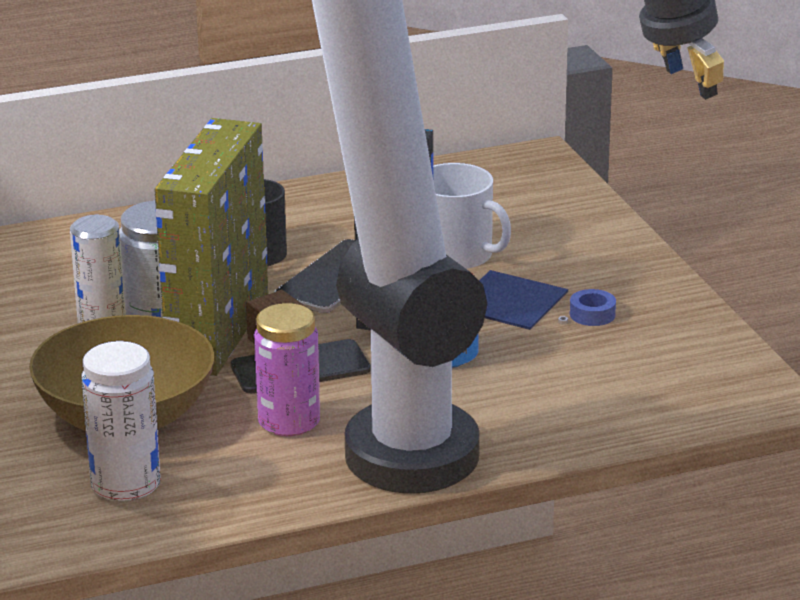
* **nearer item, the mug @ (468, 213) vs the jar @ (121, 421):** jar
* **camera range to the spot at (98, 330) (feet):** 8.2
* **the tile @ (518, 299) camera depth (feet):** 8.8
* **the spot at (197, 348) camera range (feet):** 8.2
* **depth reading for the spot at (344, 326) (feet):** 8.6
